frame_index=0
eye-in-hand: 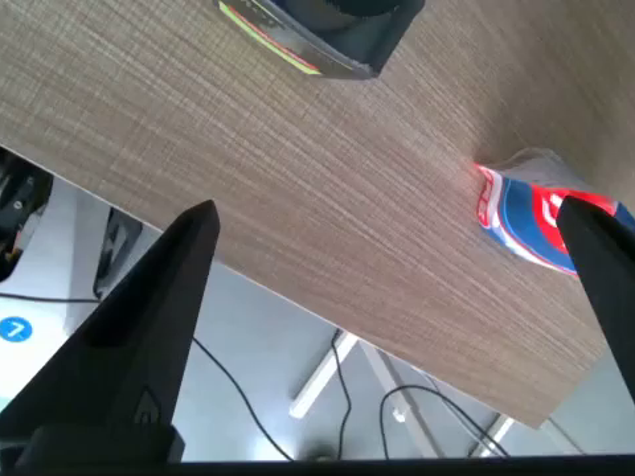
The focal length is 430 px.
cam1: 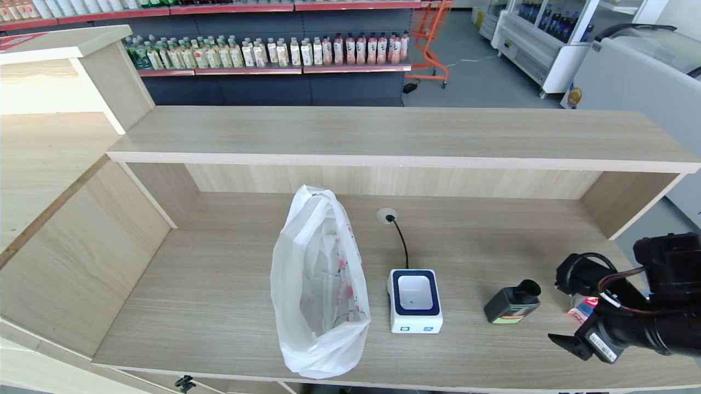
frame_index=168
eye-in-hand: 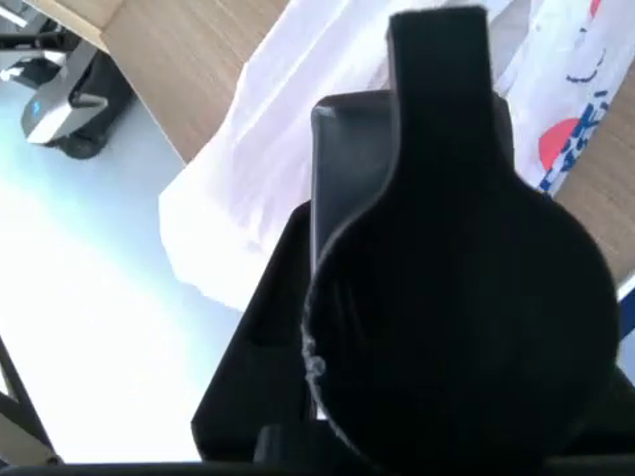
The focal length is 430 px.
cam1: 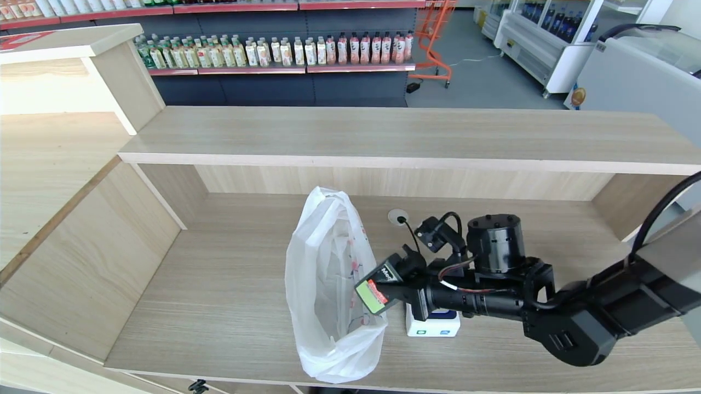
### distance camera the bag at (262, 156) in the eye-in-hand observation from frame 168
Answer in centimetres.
about 27.0 cm

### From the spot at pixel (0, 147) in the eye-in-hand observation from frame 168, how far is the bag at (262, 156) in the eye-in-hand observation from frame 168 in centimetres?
about 242.3 cm

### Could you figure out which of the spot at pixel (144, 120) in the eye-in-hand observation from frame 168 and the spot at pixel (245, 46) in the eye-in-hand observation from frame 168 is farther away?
the spot at pixel (144, 120) in the eye-in-hand observation from frame 168

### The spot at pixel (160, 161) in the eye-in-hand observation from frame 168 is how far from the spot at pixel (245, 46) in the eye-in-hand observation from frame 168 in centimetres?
about 126.7 cm

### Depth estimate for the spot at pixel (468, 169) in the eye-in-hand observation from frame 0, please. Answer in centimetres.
about 27.1 cm

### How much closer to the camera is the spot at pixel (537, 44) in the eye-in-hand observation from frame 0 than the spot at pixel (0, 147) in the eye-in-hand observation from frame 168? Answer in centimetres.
190.9 cm

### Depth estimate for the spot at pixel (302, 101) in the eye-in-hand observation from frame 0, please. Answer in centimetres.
about 23.3 cm

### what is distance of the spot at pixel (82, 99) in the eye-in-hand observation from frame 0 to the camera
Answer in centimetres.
about 21.0 cm

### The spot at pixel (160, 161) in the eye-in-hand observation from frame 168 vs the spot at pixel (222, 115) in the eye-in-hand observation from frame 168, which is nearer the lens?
the spot at pixel (222, 115) in the eye-in-hand observation from frame 168

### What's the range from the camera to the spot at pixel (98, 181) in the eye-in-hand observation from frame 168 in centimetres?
about 171.2 cm

